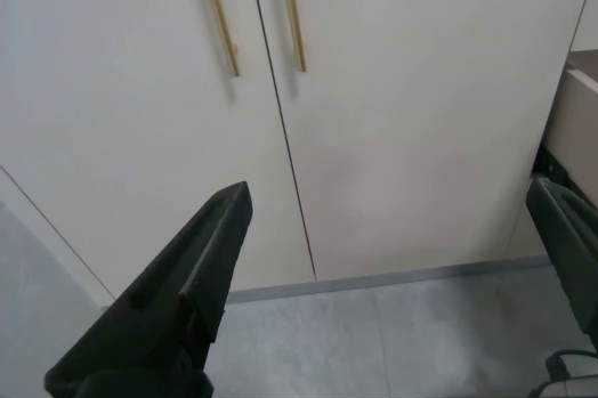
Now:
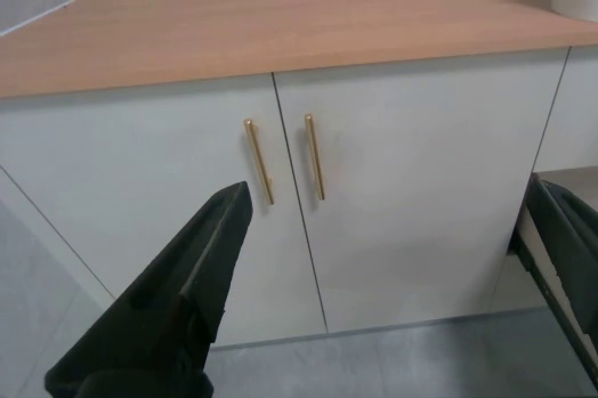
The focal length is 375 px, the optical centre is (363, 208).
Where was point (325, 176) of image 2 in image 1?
[306, 43]
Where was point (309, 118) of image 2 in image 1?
out of view
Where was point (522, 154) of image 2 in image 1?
[555, 24]
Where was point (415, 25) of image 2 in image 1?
out of view
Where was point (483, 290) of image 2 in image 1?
[499, 229]
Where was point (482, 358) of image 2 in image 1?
[496, 316]
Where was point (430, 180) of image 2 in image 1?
[440, 59]
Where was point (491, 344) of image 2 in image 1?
[506, 301]
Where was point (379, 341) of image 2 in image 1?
[377, 298]
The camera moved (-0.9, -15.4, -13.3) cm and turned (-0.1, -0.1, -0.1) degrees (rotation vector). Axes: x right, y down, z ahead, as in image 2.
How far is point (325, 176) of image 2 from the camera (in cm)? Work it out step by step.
Match in image 1: (306, 43)
Lens distortion: small
Without the rotation = (306, 43) rotated by (0.1, 0.1, 0.1) degrees = (307, 42)
Parallax in y = 42 − 176 = -134 px
Pixels from centre = 42 − 208 = -166 px
Depth = (focal length × move down − pixels from centre × move ahead) ÷ parallax = (375 × (-15.4) − (-166) × (-13.3)) ÷ (-134) = (-5775 − 2207.8) ÷ (-134) = -7982.8 ÷ (-134) = 59.6 cm
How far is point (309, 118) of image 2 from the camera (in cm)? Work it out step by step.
Match in image 1: out of view, so can't triangulate
Estimated depth ≈ 49.8 cm
